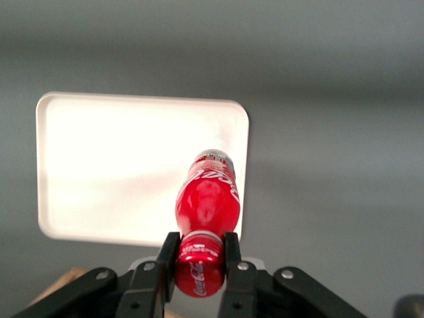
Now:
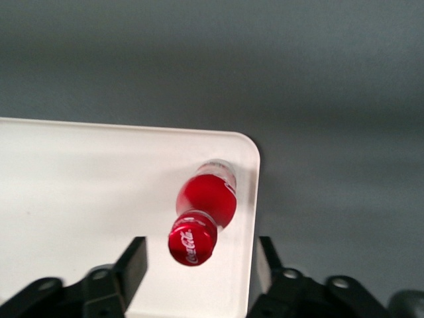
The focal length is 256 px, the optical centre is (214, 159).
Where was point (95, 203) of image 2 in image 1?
[127, 160]
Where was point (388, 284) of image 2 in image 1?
[341, 218]
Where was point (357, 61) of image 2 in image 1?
[316, 56]
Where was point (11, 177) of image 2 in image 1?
[64, 141]
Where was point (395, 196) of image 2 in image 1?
[344, 153]
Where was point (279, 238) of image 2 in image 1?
[263, 184]
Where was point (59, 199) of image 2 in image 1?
[100, 157]
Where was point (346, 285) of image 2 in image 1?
on the gripper
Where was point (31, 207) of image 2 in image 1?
[78, 164]
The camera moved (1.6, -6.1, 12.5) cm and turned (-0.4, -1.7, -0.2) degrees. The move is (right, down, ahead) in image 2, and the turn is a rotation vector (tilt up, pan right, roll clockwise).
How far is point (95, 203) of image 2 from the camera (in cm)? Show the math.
In image 1: (127, 160)
Lens distortion: small
Without the rotation = (127, 160) rotated by (0.4, 1.7, 0.2) degrees = (135, 158)
Parallax in y = 158 − 203 = -45 px
Pixels from centre = 158 − 159 = -1 px
Depth = (focal length × move down − pixels from centre × move ahead) / parallax = (256 × (-6.1) − (-1) × 12.5) / (-45) = (-1561.6 − (-12.5)) / (-45) = -1549.1 / (-45) = 34.4 cm
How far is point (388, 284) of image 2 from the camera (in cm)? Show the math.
In image 1: (341, 218)
Lens distortion: small
Without the rotation = (341, 218) rotated by (0.4, 1.7, 0.2) degrees = (350, 217)
Parallax in y = 217 − 284 = -67 px
Pixels from centre = 217 − 159 = 58 px
Depth = (focal length × move down − pixels from centre × move ahead) / parallax = (256 × (-6.1) − 58 × 12.5) / (-67) = (-1561.6 − 725) / (-67) = -2286.6 / (-67) = 34.1 cm
